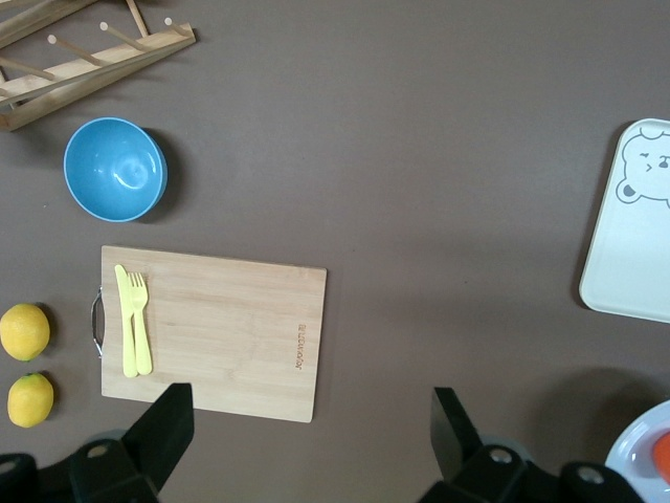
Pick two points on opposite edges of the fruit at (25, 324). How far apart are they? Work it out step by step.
Physical span: about 8.1 cm
Endpoints: (25, 304), (25, 361)
Span in the image = 361 - 304 = 57 px
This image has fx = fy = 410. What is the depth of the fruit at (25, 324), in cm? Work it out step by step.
Depth = focal length * physical span / span in the image = 410 * 8.1 / 57 = 58.3 cm
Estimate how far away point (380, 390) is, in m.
0.612
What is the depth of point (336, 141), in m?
0.561
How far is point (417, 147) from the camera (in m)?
0.557
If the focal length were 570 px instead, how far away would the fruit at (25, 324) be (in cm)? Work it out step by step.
Depth = focal length * physical span / span in the image = 570 * 8.1 / 57 = 81.0 cm
